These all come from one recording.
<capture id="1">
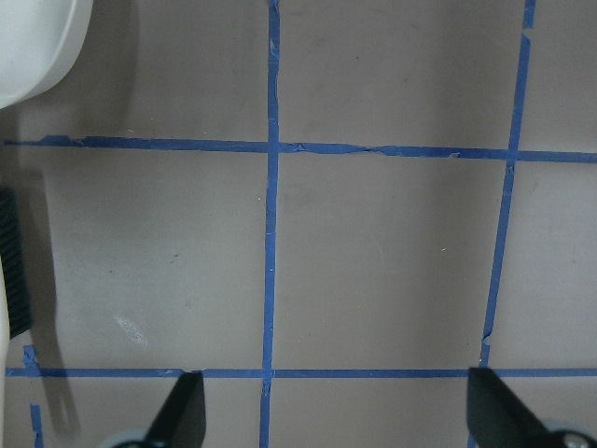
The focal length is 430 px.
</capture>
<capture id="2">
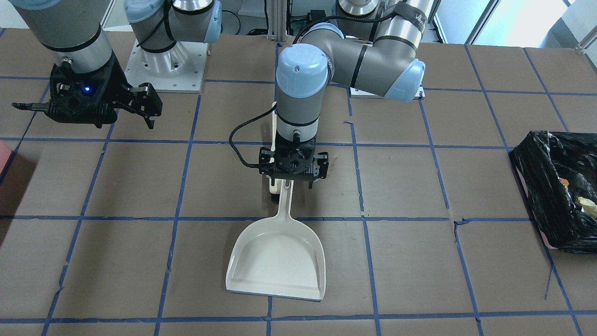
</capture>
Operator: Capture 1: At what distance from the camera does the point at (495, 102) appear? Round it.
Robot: 0.42 m.
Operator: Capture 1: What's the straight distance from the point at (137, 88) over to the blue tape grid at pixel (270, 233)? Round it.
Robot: 0.18 m.
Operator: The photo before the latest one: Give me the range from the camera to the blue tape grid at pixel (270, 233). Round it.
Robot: 0.43 m.
